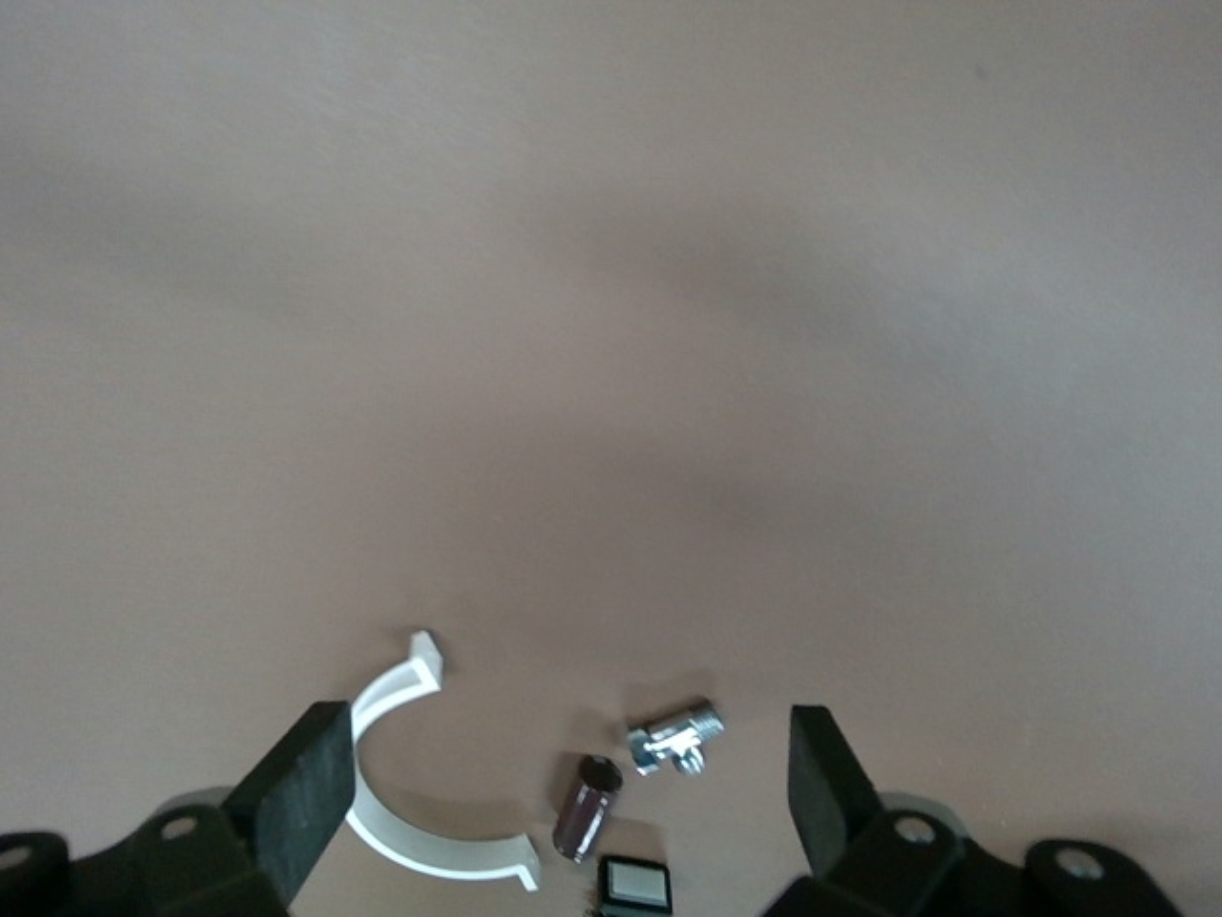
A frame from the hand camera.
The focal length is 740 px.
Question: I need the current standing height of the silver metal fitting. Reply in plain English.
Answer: As it sits, the silver metal fitting is 0.8 inches tall.

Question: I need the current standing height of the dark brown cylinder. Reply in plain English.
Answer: As it sits, the dark brown cylinder is 1.1 inches tall.

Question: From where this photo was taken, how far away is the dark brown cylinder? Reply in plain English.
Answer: In this image, the depth of the dark brown cylinder is roughly 18.0 inches.

